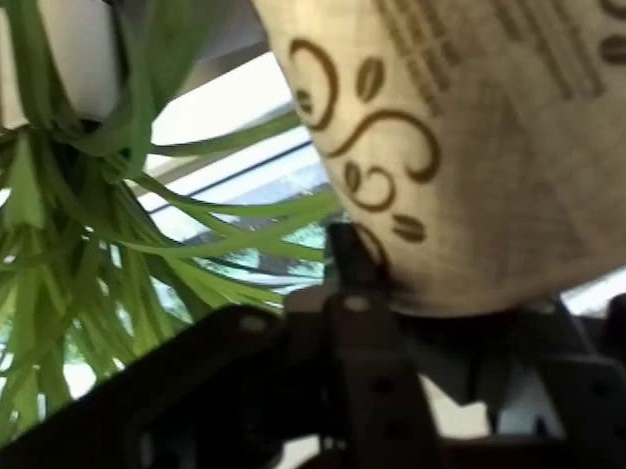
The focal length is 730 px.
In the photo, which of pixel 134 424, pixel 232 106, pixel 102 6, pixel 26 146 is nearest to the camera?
pixel 134 424

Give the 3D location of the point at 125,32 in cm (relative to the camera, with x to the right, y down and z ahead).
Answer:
(-13.2, -14.2, 49.9)

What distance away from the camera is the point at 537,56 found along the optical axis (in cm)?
11.8

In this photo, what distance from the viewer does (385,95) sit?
12.6 centimetres

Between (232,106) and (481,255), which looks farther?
(232,106)

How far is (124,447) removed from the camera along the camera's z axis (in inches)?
3.58

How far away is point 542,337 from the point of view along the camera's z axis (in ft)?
0.403

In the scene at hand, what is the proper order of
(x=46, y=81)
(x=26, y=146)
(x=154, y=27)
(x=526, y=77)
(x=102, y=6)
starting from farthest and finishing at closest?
(x=102, y=6) → (x=26, y=146) → (x=46, y=81) → (x=154, y=27) → (x=526, y=77)

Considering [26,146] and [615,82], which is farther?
[26,146]

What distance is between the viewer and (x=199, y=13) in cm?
29.0

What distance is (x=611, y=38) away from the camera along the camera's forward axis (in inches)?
4.66

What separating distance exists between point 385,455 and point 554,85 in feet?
0.216

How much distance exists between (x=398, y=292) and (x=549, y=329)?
1.14 inches

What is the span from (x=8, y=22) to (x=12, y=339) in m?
0.172

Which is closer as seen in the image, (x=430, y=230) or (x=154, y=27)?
(x=430, y=230)

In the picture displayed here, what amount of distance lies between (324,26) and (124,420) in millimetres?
74

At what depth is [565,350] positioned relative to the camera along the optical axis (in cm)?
12.0

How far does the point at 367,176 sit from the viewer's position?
134 mm

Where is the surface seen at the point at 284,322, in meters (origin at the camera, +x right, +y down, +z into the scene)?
(-0.005, 0.015, 0.123)

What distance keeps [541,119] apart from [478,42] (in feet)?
0.052

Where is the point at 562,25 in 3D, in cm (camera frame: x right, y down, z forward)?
(3.8, -3.3, 11.8)

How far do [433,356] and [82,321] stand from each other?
0.308 metres

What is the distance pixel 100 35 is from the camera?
1.565ft
